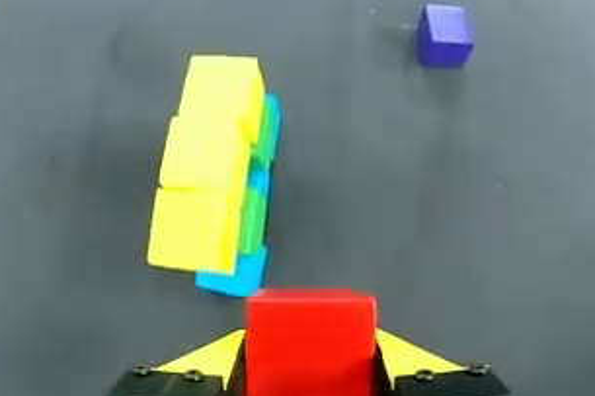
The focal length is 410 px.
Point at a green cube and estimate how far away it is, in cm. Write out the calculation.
Position in the image: (256, 201)
Edge pixels: (249, 251), (256, 189)
Size in the image = sqrt((256 - 249)^2 + (251 - 189)^2) = 62 px
Actual size ≈ 2.9 cm
Depth = focal length * actual size / size in the image = 410 * 2.9 / 62 = 19.2 cm
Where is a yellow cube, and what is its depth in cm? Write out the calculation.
Position in the image: (196, 225)
Edge pixels: (190, 270), (197, 193)
Size in the image = sqrt((197 - 190)^2 + (270 - 193)^2) = 77 px
Actual size ≈ 3.1 cm
Depth = focal length * actual size / size in the image = 410 * 3.1 / 77 = 16.5 cm
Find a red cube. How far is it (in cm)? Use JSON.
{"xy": [309, 336], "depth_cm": 9.4}
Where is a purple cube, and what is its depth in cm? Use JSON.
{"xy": [447, 39], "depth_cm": 23.9}
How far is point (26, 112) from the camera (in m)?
0.272
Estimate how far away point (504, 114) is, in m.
0.257
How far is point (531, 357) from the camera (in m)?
0.215
